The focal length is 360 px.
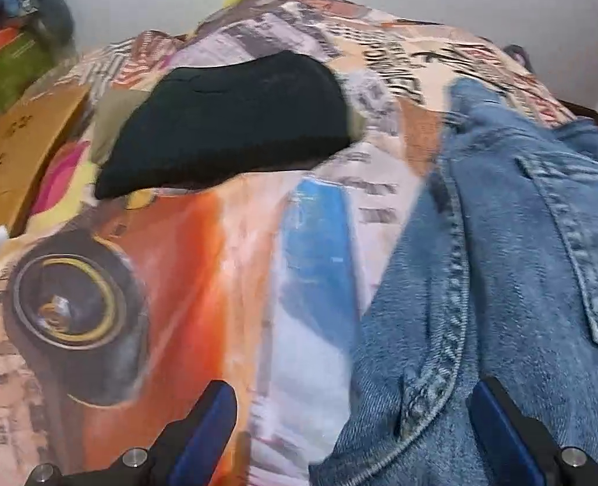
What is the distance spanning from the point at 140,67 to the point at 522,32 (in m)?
1.723

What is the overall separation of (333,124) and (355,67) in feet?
0.949

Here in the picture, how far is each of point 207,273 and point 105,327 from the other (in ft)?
0.253

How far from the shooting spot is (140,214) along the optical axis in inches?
10.89

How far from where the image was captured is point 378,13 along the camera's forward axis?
65.2 centimetres

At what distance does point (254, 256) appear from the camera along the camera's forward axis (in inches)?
8.91

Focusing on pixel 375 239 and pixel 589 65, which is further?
pixel 589 65

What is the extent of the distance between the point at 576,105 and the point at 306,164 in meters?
2.320

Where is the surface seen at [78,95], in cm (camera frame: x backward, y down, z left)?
(-59.7, -31.9, 46.7)

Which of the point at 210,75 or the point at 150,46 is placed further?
the point at 150,46

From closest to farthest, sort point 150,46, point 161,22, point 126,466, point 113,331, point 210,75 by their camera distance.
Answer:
point 126,466, point 113,331, point 210,75, point 150,46, point 161,22

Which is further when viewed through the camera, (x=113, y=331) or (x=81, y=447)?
(x=113, y=331)

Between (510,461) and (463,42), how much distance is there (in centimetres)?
72.7

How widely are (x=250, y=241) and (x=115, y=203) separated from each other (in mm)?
155

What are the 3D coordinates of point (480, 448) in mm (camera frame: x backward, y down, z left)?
(-84, 61, -53)

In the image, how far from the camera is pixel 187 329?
19.7cm

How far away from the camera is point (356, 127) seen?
326 mm

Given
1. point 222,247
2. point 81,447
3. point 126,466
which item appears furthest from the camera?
point 222,247

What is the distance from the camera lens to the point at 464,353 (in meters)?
0.114

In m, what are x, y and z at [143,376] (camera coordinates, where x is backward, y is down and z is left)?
(-0.175, 0.070, 0.089)

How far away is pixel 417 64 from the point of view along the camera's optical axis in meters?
0.458

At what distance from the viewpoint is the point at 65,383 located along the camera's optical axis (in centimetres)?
16.7

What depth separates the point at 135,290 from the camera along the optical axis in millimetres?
217
